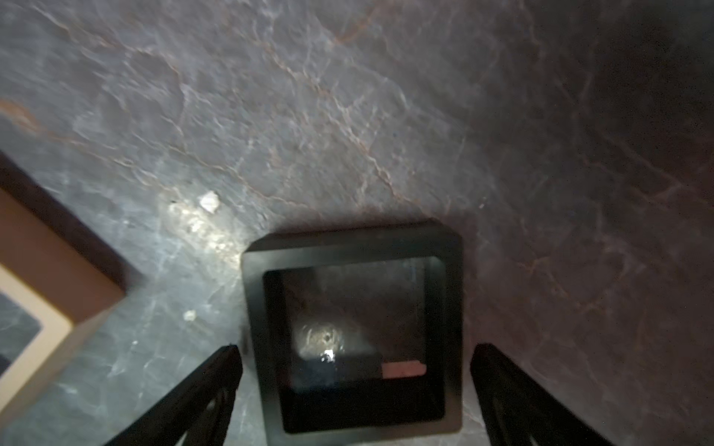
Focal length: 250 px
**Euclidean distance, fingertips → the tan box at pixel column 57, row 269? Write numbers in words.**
Eleven centimetres

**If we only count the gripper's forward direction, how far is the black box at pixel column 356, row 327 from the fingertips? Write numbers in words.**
One centimetre

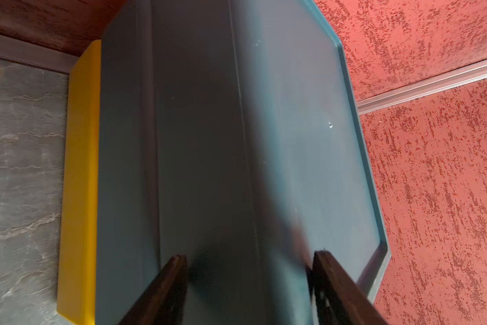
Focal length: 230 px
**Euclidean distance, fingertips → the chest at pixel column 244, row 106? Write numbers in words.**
Six centimetres

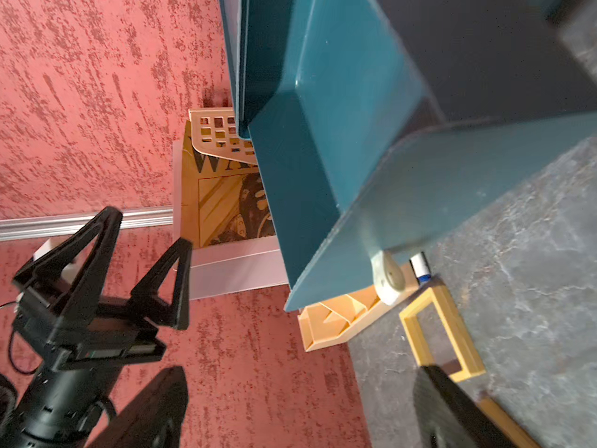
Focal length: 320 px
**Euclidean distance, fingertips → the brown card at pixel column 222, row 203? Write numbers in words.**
Thirty-eight centimetres

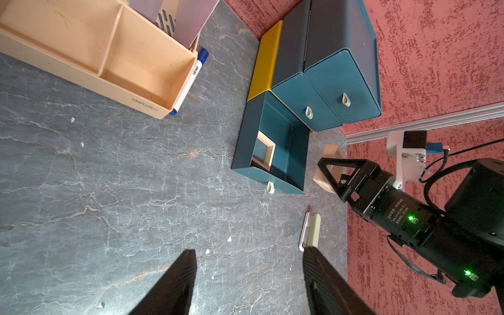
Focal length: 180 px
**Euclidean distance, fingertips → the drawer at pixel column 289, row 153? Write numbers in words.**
Forty-three centimetres

